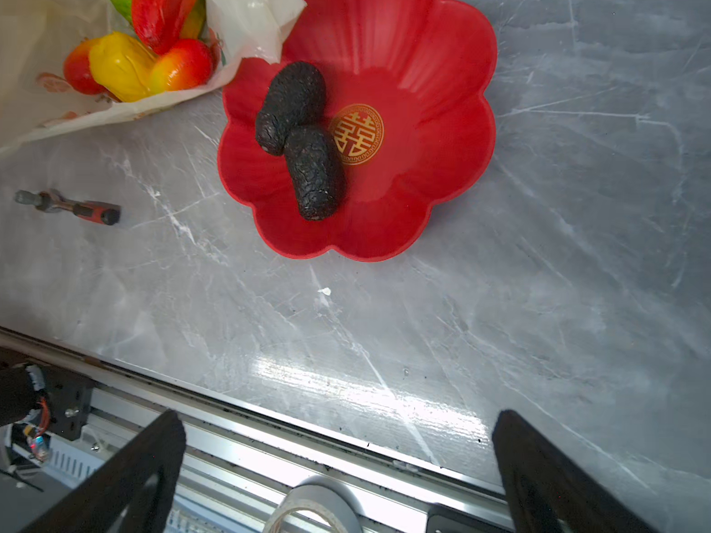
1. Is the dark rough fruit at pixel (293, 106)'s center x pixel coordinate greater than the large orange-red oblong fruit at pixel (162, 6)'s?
yes
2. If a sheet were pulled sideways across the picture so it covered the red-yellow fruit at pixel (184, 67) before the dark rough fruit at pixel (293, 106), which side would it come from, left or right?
left
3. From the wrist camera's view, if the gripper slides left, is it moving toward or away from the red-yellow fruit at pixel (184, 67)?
toward
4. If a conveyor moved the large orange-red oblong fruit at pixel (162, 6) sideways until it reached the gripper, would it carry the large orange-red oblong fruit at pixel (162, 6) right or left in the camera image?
right
